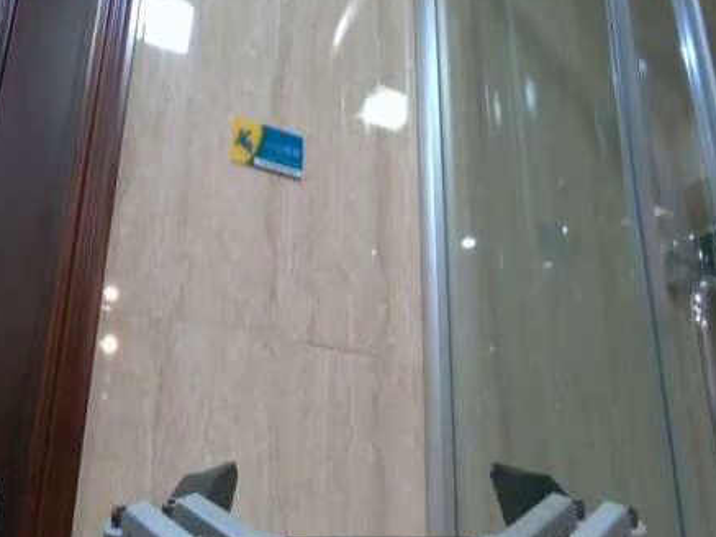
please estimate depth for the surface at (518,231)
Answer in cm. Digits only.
83.6
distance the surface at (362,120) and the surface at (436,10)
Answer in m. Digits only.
0.245
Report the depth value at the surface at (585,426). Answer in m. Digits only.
0.656
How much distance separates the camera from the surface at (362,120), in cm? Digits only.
99.6
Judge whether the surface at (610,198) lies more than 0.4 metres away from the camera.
yes
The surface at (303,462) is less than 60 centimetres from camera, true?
no
